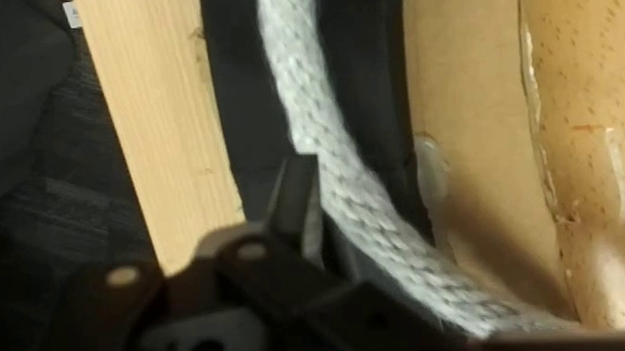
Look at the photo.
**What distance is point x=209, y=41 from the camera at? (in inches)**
8.9 in

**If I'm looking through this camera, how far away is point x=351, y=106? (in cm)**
21.2 cm

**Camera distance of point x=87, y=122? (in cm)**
150.4 cm

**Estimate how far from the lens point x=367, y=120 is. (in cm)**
21.3 cm

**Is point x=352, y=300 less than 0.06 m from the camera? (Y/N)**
N

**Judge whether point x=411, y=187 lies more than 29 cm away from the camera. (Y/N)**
N

